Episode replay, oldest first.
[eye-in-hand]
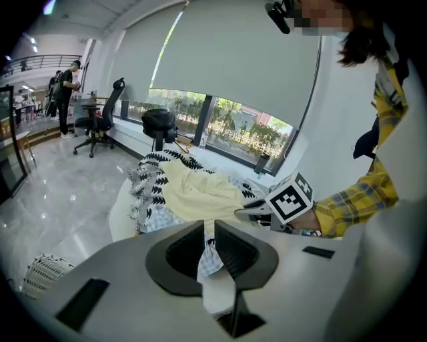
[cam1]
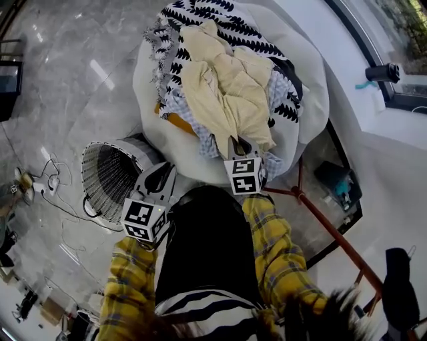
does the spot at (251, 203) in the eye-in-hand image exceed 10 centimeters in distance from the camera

Yes.

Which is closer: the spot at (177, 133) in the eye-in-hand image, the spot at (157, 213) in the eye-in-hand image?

That's the spot at (157, 213) in the eye-in-hand image.

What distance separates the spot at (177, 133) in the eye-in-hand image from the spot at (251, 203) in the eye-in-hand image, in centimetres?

Around 119.5 centimeters.

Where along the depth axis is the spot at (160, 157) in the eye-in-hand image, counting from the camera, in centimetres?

About 51.4 centimeters from the camera.

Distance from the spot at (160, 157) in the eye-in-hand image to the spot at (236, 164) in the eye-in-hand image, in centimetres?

About 74.6 centimeters, straight-line.

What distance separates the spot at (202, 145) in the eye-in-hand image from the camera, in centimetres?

I'd estimate 105.2 centimeters.

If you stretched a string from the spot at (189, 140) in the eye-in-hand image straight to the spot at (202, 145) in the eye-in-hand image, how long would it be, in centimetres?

roughly 17.8 centimeters

